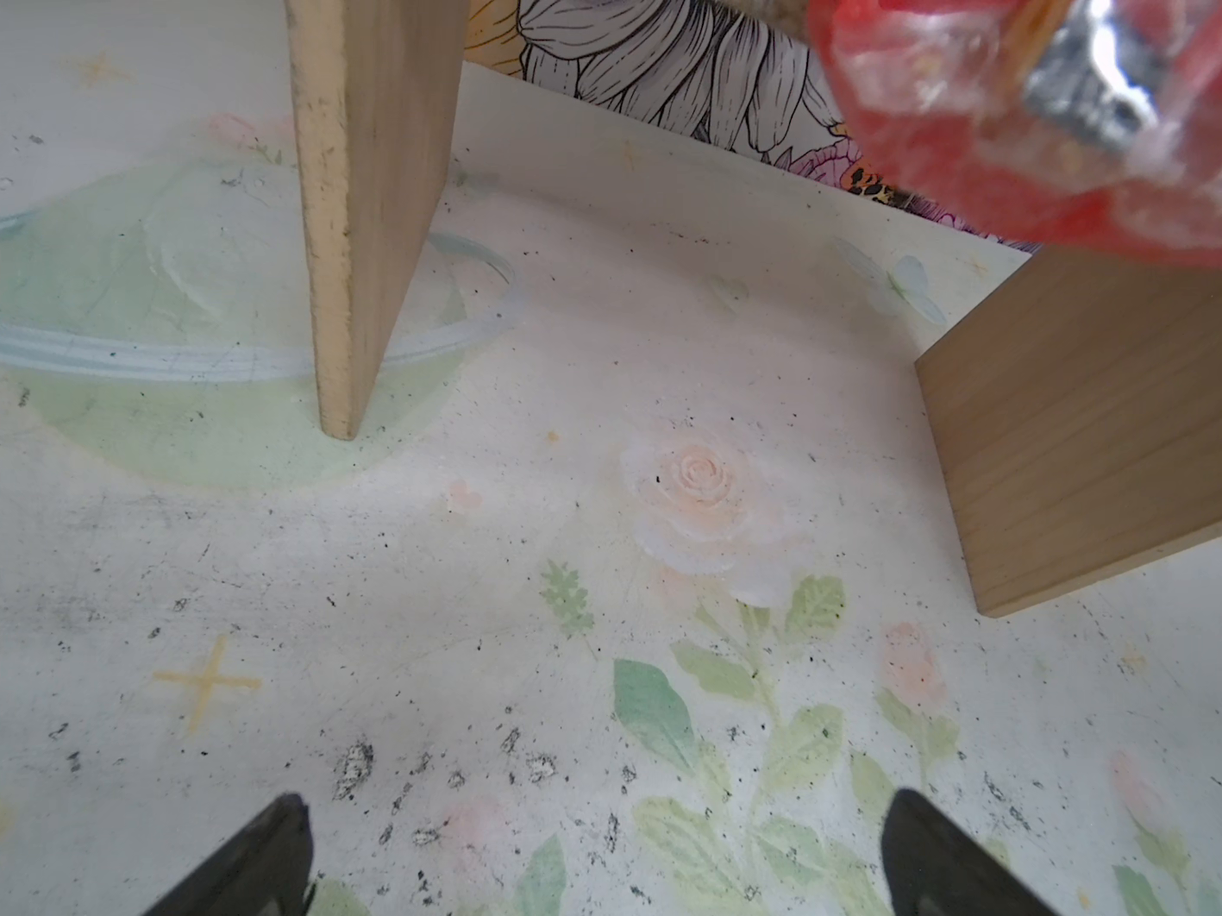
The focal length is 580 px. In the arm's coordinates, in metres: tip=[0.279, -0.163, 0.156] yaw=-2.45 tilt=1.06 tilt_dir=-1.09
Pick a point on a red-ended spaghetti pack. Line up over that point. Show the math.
Red-ended spaghetti pack: pixel (1170, 131)
Where the gripper would land: (459, 864)
Error right in the image ≈ 0.043 m
Error up in the image ≈ 0.067 m
Image right, in the arm's axes = (cos(yaw), sin(yaw)) = (cos(-2.45), sin(-2.45)) = (-0.770, -0.638)
Image up, in the arm's axes = (-sin(yaw), cos(yaw)) = (0.638, -0.770)
Move = error right × image right + error up × image up = 0.043 × (-0.770, -0.638) + 0.067 × (0.638, -0.770) = (0.010, -0.079) m
Goal = tip + move = (0.279, -0.163) + (0.010, -0.079) = (0.289, -0.242) m
Length of the move = √(0.010² + (-0.079)²) = 0.080 m
Lined up already (within 0.02 m)? 0.080 ≥ 0.02, so no
